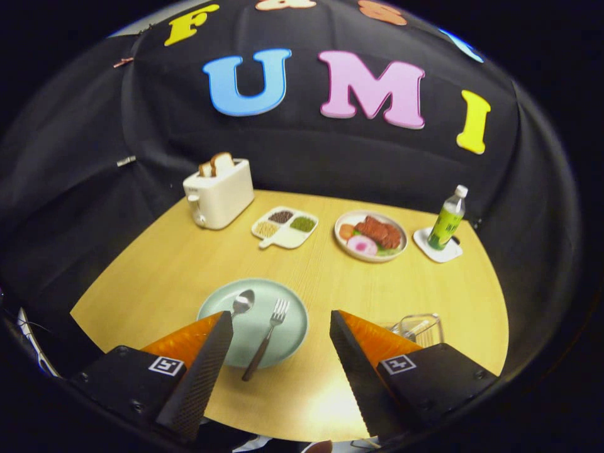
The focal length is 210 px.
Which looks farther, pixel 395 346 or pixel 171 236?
pixel 171 236

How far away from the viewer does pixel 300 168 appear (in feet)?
2.380

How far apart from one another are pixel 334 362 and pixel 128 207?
1.059 m

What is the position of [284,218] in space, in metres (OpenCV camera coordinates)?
(-0.053, -0.029, 0.612)

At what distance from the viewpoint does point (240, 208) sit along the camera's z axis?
0.633 meters

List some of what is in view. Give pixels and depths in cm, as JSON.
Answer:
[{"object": "worktop", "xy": [178, 264], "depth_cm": 44.6}, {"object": "green plate", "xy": [289, 315], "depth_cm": 33.9}]

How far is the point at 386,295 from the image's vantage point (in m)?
0.379

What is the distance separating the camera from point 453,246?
483mm

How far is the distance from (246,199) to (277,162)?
203 millimetres

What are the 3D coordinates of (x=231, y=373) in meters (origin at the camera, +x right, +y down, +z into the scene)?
(-0.106, 0.270, 0.234)

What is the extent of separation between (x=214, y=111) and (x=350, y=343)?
0.829 meters

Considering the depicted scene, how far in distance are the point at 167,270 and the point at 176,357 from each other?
0.456 metres

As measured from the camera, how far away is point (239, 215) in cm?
64.7

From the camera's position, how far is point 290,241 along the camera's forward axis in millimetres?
517

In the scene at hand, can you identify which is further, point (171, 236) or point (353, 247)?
point (171, 236)

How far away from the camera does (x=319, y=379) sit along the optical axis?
0.766ft

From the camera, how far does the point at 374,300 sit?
1.217 ft
